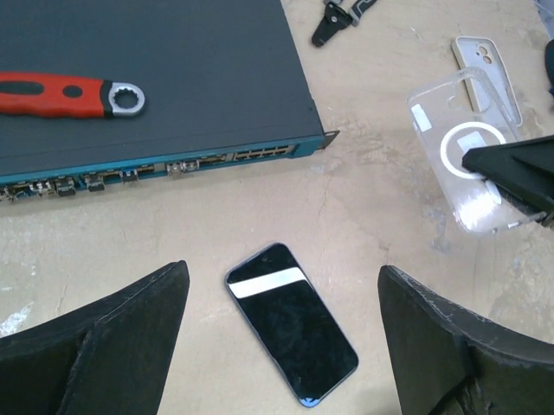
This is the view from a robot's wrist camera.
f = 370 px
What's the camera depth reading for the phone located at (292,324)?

13.8 inches from the camera.

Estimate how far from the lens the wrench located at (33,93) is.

That's 12.1 inches.

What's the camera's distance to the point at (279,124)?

I'd estimate 14.6 inches.

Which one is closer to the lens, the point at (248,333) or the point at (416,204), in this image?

The point at (248,333).

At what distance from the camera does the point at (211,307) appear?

Close to 13.6 inches.

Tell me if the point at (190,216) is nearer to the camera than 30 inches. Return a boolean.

True

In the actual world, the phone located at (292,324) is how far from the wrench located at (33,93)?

Somewhere around 11.5 inches.

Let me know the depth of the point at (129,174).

Close to 13.1 inches.

